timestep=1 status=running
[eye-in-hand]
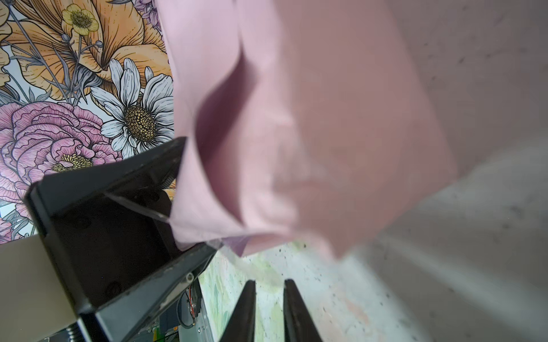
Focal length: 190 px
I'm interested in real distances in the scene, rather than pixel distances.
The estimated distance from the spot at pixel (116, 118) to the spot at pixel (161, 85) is 16.5 cm.
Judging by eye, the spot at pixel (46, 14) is 45.7 cm from the camera.
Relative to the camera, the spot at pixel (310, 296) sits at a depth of 13.1 cm.
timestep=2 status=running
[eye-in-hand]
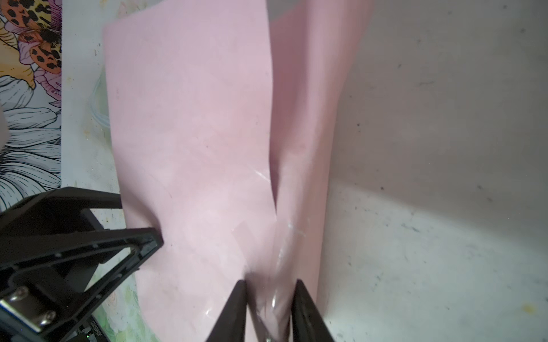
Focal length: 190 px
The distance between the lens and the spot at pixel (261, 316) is 8.3 cm.
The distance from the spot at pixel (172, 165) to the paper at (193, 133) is 2.2 cm.
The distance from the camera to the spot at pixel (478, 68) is 10.7 cm.
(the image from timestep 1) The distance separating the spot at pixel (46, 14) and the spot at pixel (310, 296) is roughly 78.3 cm.
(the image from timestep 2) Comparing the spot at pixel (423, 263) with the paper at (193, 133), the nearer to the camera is the paper at (193, 133).
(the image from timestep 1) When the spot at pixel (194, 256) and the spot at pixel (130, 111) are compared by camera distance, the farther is the spot at pixel (130, 111).
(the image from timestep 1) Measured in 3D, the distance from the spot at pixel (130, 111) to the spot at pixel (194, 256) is 67.5 cm.
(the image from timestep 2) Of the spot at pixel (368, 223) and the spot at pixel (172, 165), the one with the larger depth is the spot at pixel (368, 223).
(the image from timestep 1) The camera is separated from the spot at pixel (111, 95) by 55.8 cm.
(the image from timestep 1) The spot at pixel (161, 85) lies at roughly 60.6 cm from the camera.
